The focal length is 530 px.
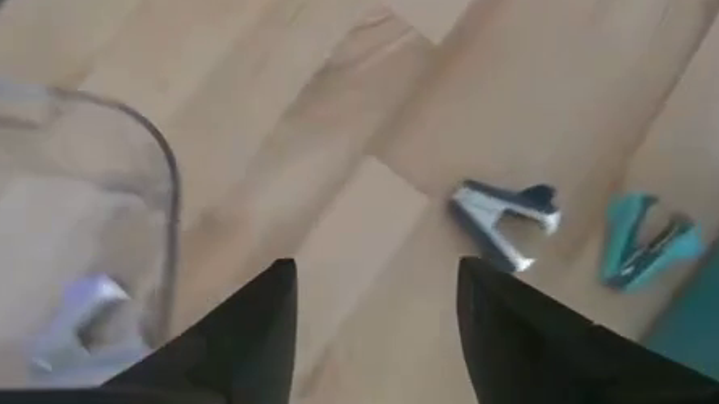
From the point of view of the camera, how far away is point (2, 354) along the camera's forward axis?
23.6 cm

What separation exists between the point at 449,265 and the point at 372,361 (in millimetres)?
68

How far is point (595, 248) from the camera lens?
12.52 inches

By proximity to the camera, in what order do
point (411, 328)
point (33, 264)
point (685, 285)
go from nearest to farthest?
point (33, 264) → point (411, 328) → point (685, 285)

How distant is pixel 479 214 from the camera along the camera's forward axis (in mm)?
288

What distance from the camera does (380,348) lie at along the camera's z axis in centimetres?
28.1

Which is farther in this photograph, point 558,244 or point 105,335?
point 558,244

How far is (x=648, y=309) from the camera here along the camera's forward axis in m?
0.321

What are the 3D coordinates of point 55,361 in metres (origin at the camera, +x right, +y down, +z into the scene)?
(-0.144, 0.075, 0.240)

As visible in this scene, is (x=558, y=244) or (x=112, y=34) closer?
(x=112, y=34)

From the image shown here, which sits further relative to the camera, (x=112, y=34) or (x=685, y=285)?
(x=685, y=285)

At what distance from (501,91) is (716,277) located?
6.30 inches

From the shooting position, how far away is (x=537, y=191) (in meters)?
0.287

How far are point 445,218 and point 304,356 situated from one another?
0.354 ft

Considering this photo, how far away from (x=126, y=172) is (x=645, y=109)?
31.5 centimetres

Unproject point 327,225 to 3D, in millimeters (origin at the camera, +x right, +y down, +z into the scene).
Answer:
(-18, 13, 283)

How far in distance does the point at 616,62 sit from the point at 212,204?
267 millimetres

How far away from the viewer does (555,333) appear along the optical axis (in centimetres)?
7.5

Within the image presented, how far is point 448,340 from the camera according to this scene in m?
0.290

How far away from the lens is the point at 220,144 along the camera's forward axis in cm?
27.5

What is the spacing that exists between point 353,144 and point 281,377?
215mm

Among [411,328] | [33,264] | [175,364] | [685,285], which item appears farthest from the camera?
[685,285]

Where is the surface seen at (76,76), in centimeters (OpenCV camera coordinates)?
(-14.7, -6.5, 26.2)
